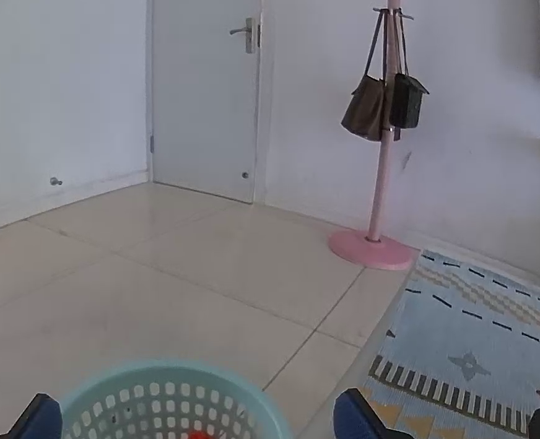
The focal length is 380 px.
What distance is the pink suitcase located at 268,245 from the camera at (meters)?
Not in the image
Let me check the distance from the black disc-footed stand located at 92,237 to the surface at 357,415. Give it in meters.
Not in frame
Give a pixel on the white door, and its distance along the optical axis in meters.
205,72, 2.016 m
Estimate the extra distance from the camera to the pink coat stand located at 376,245 compared with the surface at 311,380. Give it in meters.
0.768 m
Estimate the distance from the camera to the surface at 229,88. Give it in meters.
1.976 m
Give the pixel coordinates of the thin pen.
Not in view
